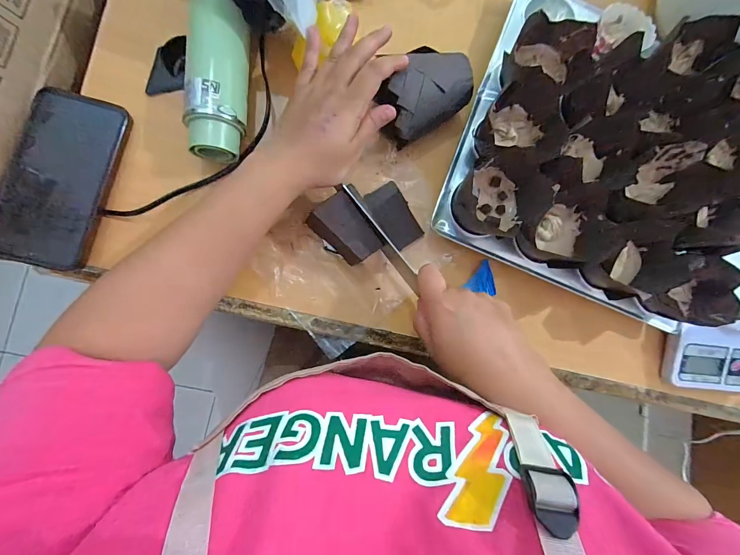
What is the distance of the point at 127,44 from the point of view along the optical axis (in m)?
0.327

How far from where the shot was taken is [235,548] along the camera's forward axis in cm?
14.8

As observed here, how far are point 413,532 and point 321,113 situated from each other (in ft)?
0.980

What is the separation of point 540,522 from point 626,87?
1.375ft

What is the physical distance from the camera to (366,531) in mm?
168

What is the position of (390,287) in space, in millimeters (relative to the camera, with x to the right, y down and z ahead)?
(22, 11, 357)

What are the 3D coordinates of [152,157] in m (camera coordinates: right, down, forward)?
(-0.219, -0.121, 0.332)

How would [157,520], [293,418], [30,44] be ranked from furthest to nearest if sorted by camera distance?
[30,44] → [293,418] → [157,520]

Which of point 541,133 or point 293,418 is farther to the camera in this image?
point 541,133

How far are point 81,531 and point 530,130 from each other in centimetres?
44.0

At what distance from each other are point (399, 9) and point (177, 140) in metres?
0.292

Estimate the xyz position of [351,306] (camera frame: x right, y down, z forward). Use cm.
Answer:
(-2.0, 3.1, 34.7)

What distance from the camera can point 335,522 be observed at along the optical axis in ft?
0.549

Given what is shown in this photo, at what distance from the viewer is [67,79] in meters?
0.342

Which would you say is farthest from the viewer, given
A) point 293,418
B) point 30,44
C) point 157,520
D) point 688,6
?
point 688,6

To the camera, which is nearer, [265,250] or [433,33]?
[265,250]

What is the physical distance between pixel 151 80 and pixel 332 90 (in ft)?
0.644

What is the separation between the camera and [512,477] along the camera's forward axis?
19.4cm

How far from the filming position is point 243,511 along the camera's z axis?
162 millimetres

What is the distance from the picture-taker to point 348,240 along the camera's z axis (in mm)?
312

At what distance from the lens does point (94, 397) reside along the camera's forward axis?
0.689 feet

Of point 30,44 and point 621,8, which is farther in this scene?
point 621,8

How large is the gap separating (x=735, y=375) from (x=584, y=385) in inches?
7.20
